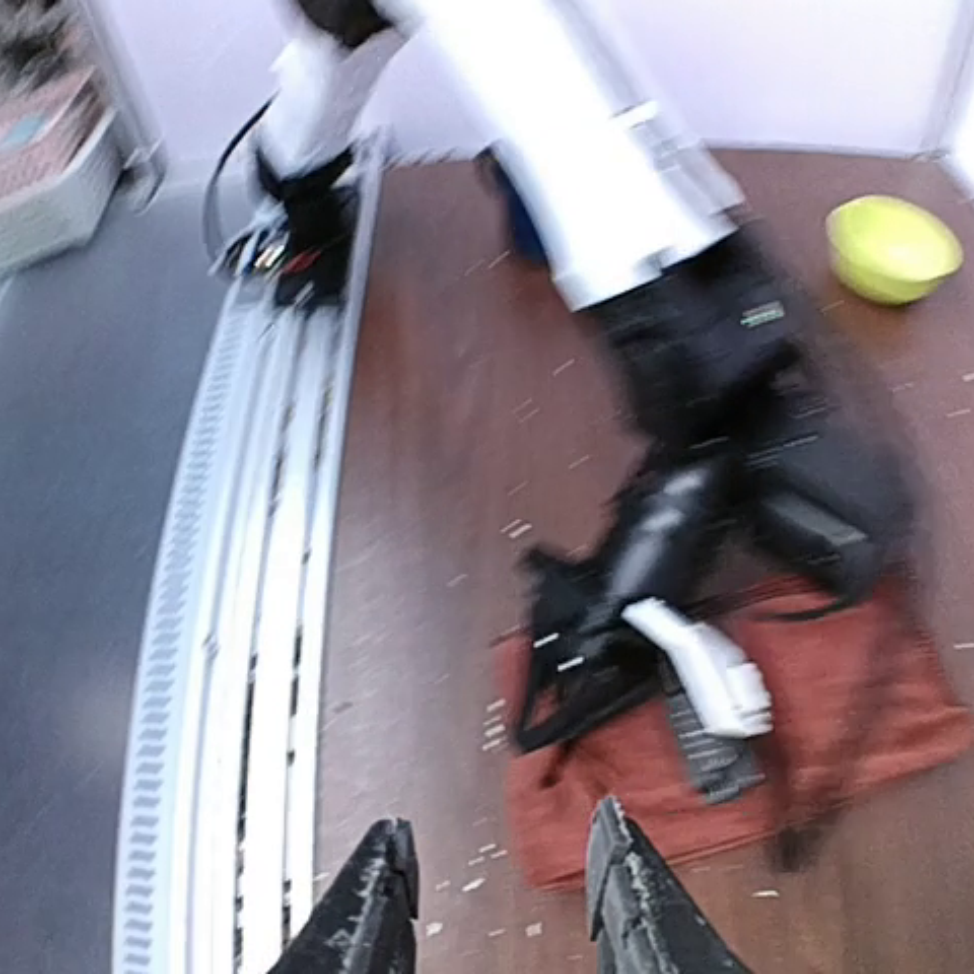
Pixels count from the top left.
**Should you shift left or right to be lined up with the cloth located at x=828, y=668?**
Compared with the jaws, the cloth located at x=828, y=668 is off to the right.

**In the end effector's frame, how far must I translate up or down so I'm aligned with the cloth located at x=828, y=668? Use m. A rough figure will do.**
The up/down offset of the cloth located at x=828, y=668 from the tool axis, in the gripper's own frame, is 0.16 m down.

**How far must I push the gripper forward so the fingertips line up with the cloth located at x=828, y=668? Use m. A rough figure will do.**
Along where the gripper points, the separation between its tips and the cloth located at x=828, y=668 is 0.23 m.

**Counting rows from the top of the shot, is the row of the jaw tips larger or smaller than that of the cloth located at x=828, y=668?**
The row number is larger for the jaw tips.

